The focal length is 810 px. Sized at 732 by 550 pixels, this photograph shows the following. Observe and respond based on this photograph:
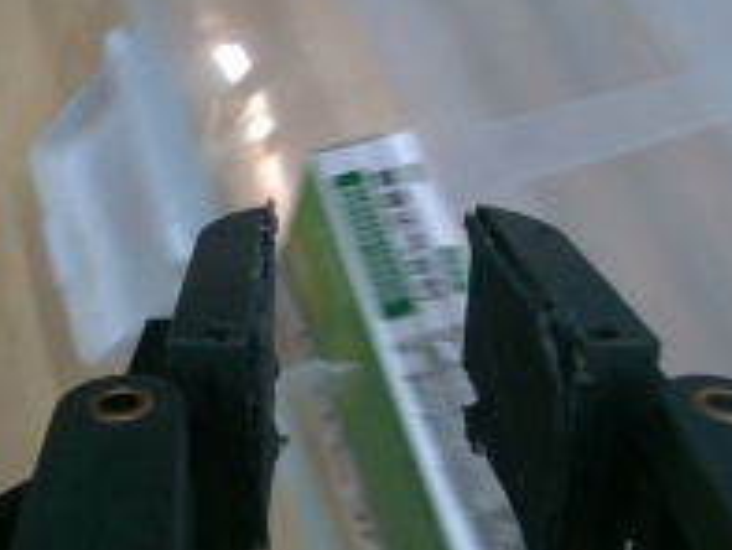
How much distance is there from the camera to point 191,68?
0.293m

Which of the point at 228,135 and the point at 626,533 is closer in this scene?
the point at 626,533

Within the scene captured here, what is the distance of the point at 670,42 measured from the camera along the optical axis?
1.110 feet

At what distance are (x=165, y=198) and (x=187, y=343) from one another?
103mm

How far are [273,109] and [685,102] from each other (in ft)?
0.542

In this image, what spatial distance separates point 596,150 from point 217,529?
10.46 inches

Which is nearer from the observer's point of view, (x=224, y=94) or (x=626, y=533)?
(x=626, y=533)

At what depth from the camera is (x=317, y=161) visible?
18.3cm

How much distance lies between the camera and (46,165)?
21.5 cm

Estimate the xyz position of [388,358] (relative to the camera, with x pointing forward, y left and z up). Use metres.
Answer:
(0.169, -0.004, -0.017)

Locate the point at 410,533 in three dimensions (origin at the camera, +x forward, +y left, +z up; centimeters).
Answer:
(17.7, -0.9, -5.5)

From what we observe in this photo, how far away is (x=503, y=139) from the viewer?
0.306 meters

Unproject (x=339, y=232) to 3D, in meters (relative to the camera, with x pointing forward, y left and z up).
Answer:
(0.178, 0.006, 0.010)

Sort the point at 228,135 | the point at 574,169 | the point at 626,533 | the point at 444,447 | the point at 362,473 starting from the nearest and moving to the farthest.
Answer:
the point at 626,533
the point at 444,447
the point at 362,473
the point at 228,135
the point at 574,169

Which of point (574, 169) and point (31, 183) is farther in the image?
point (574, 169)

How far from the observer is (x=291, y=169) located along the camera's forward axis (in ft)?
0.937

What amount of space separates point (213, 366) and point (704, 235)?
0.894 feet

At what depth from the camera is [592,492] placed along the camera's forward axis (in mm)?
73

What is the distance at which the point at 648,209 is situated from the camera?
12.05 inches

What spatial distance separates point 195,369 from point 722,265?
272 millimetres

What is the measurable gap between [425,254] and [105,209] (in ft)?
0.274

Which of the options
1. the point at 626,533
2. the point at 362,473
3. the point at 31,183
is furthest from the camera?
the point at 31,183

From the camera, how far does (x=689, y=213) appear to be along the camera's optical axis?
309 millimetres
